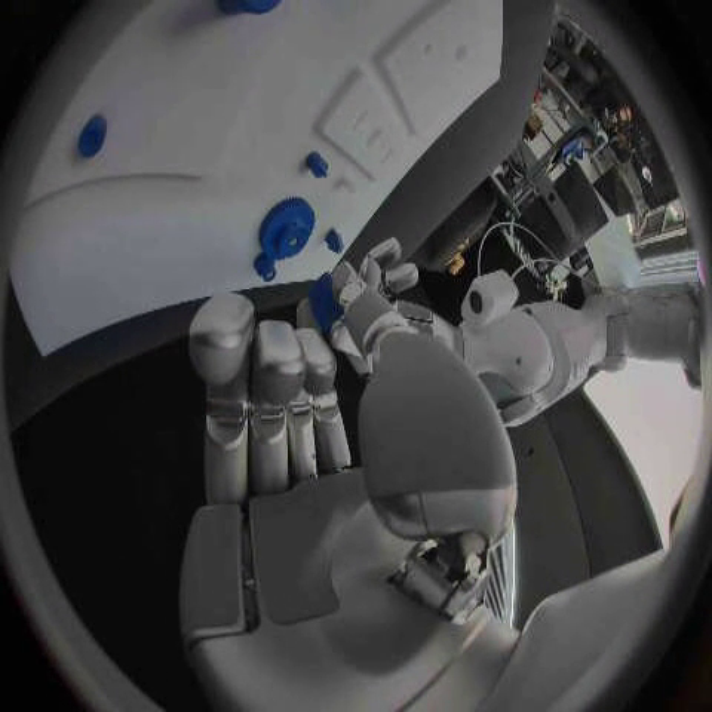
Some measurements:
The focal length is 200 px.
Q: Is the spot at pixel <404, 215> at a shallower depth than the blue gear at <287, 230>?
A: no
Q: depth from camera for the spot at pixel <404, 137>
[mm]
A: approx. 163 mm
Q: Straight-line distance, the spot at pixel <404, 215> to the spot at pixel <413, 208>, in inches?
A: approx. 0.9 in
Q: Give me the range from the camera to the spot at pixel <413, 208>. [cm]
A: approx. 35.0 cm
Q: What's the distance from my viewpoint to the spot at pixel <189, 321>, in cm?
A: approx. 19.0 cm
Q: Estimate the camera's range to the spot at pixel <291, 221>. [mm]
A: approx. 166 mm
